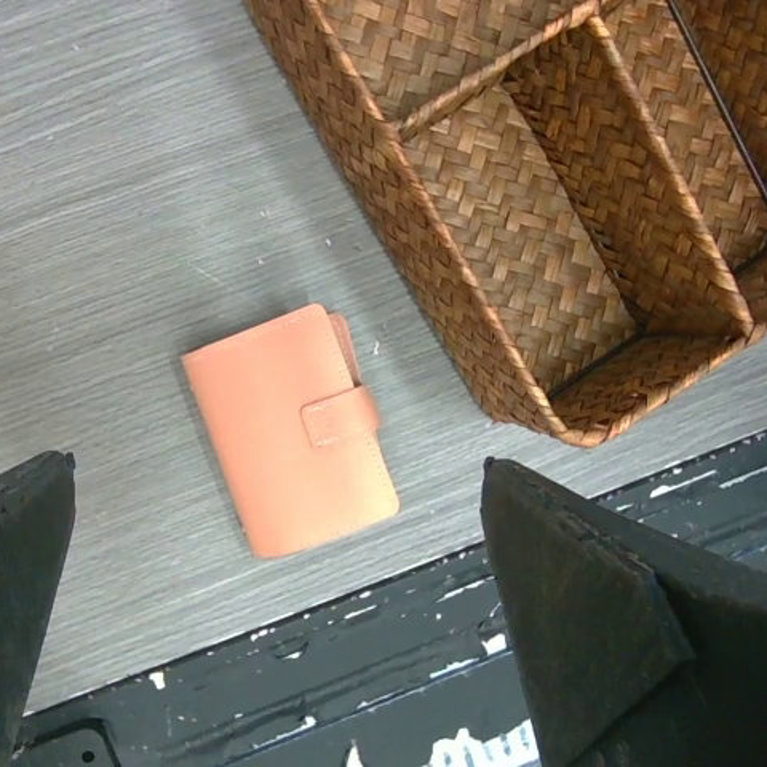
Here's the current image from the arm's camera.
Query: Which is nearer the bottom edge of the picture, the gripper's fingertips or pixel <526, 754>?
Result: pixel <526, 754>
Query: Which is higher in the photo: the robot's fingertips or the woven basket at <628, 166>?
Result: the woven basket at <628, 166>
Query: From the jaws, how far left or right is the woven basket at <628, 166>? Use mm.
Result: right: 150 mm
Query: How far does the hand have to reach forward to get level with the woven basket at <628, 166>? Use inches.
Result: 7.2 in
